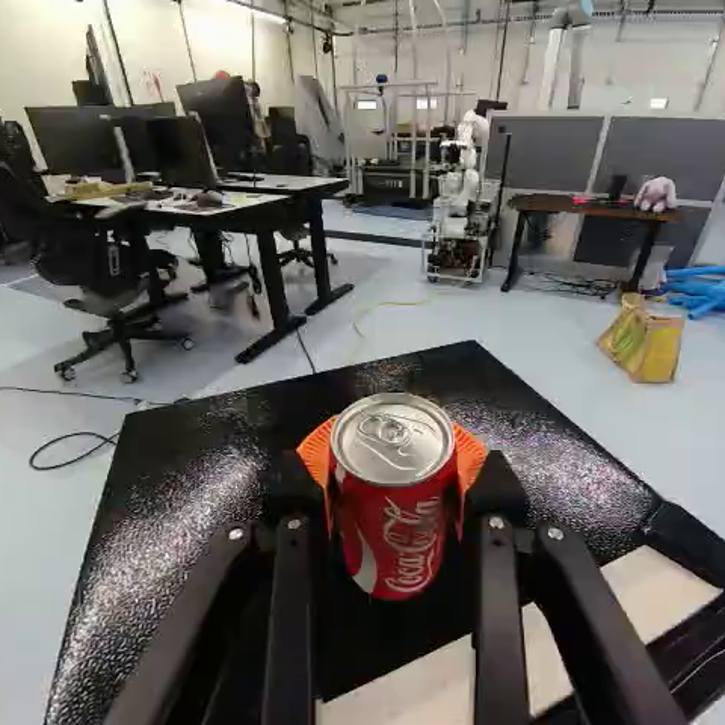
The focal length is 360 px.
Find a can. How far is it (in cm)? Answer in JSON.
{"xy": [394, 446], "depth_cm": 15.8}
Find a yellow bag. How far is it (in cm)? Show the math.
Position in the image: (642, 339)
Opposite edges: (611, 327), (678, 354)
Span in the image = √((678 − 611)² + (354 − 327)²) = 72 px
Actual span ≈ 37.5 cm
Depth = focal length × actual span ÷ span in the image = 360 × 37.5 ÷ 72 = 187.5 cm
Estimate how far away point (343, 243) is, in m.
4.026
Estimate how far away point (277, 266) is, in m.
2.001
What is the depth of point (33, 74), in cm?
364.5
